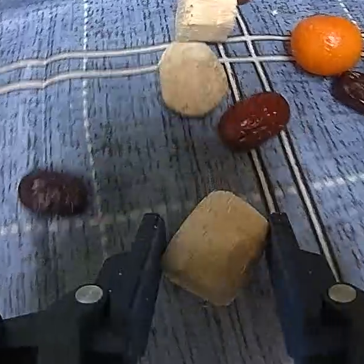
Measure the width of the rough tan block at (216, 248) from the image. 2.5 cm
